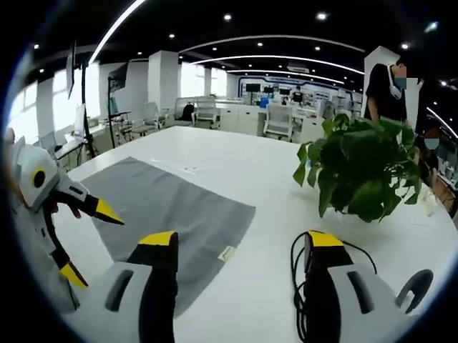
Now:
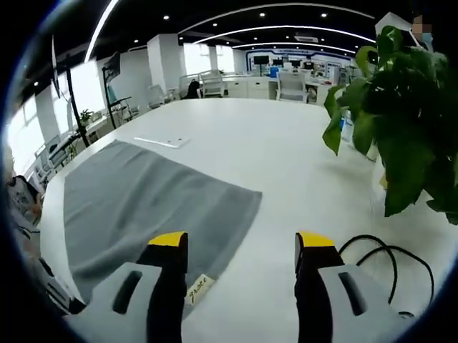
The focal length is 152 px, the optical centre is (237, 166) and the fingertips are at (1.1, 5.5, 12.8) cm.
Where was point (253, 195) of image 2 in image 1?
[249, 208]
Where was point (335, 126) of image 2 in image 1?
[302, 169]
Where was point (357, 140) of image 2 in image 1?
[310, 180]
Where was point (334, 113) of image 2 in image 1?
[302, 159]
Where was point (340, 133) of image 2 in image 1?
[304, 174]
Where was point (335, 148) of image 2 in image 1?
[300, 183]
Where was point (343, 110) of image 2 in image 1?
[307, 159]
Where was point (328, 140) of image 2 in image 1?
[297, 177]
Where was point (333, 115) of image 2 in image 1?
[301, 160]
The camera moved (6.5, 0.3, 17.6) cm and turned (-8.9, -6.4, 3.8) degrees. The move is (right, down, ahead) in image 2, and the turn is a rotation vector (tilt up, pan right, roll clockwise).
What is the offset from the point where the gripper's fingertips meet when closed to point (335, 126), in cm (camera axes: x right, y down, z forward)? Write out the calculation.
In image 1: (302, 169)
Lens distortion: too large to triangulate
Depth ≈ 22.7 cm
Right of the camera ≈ 17.9 cm
Down from the camera ≈ -7.3 cm
Offset = (right, down, depth) − fingertips = (17.9, -7.3, 22.7) − (1.1, 5.5, 12.8) = (16.8, -12.8, 9.9) cm
Between the fingers? no
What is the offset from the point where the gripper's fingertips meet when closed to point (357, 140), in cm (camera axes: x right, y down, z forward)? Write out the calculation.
In image 1: (310, 180)
Lens distortion: too large to triangulate
Depth ≈ 15.2 cm
Right of the camera ≈ 16.0 cm
Down from the camera ≈ -3.5 cm
Offset = (right, down, depth) − fingertips = (16.0, -3.5, 15.2) − (1.1, 5.5, 12.8) = (14.9, -9.0, 2.4) cm
Between the fingers? no
